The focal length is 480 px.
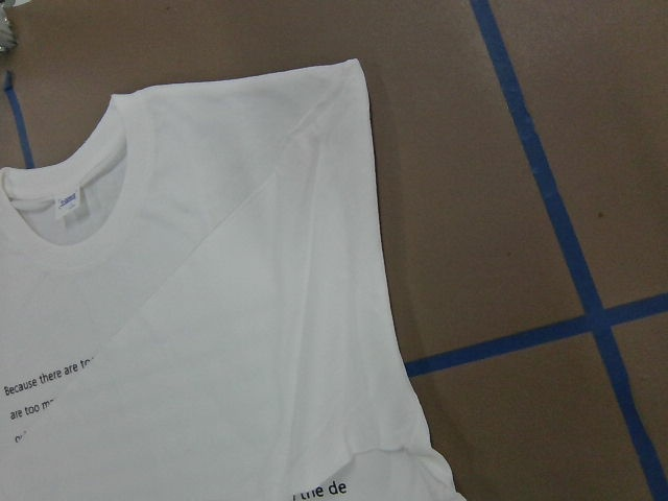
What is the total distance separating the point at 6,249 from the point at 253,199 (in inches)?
10.60

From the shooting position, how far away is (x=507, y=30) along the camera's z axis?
0.967 feet

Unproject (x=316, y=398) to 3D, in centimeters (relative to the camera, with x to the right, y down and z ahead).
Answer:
(-1.3, 10.2, 33.1)

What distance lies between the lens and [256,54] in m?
0.36

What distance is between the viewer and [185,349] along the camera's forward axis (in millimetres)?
377

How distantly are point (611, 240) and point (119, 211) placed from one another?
36.2 cm

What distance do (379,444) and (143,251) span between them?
237mm

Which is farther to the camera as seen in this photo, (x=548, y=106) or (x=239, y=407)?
(x=239, y=407)

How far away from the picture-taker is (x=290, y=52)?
34.8 centimetres

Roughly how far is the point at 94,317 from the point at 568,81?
0.40 metres

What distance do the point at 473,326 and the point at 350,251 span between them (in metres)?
0.09

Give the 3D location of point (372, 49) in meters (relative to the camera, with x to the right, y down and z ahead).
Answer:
(0.025, -0.135, 0.326)

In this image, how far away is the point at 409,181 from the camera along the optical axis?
317 millimetres

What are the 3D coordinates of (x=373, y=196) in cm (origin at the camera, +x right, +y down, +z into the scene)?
(2.5, -3.4, 31.8)

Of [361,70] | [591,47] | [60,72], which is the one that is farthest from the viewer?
[60,72]

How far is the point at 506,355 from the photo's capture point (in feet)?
0.97

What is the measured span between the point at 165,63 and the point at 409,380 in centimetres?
30.8

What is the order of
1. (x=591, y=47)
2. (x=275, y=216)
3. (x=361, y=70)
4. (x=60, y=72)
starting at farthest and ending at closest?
(x=60, y=72), (x=275, y=216), (x=361, y=70), (x=591, y=47)

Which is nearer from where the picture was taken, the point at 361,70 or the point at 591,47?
the point at 591,47

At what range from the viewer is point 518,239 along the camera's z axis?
0.29 meters

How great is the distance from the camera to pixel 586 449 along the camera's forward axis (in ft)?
0.92

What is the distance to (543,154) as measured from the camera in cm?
28.8

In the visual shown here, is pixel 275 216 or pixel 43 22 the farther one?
pixel 43 22
